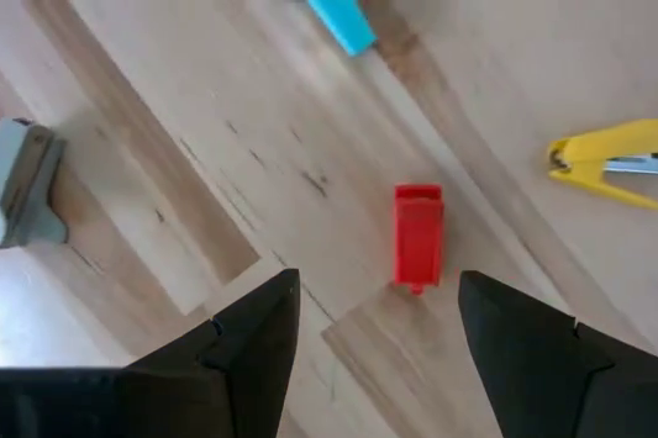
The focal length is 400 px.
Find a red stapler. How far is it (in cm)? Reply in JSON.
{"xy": [419, 235], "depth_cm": 14.6}
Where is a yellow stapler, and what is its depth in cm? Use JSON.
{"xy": [614, 158], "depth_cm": 13.9}
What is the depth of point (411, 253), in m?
0.147
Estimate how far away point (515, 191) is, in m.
0.160
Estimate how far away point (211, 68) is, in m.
0.169
